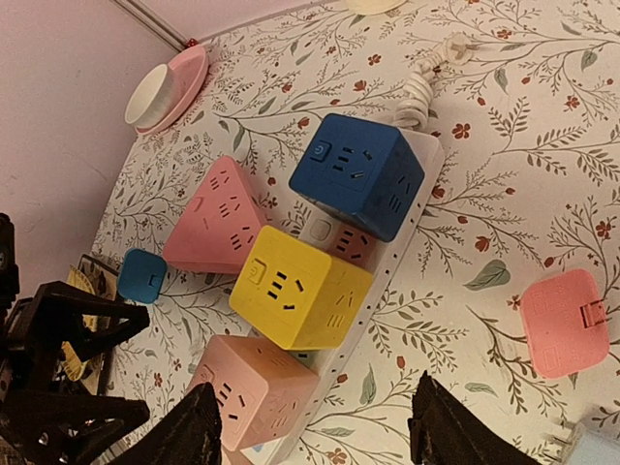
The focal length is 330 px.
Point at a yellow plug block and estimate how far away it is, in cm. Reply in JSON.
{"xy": [295, 293], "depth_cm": 18.0}
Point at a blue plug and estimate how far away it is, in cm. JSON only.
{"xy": [360, 171], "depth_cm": 18.5}
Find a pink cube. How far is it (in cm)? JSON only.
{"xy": [263, 387], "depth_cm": 17.3}
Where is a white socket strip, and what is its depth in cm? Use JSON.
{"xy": [327, 362], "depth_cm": 22.2}
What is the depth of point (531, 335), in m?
0.169
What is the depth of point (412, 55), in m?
0.304
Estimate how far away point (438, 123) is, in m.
0.266
